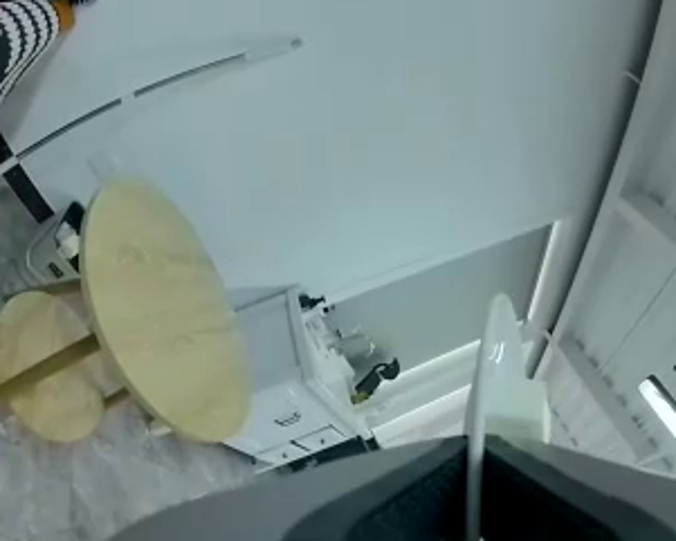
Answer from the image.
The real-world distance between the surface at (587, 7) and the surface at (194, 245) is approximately 168.5 cm.
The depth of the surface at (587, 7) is 92.0 cm.
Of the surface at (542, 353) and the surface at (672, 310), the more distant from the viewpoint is the surface at (542, 353).
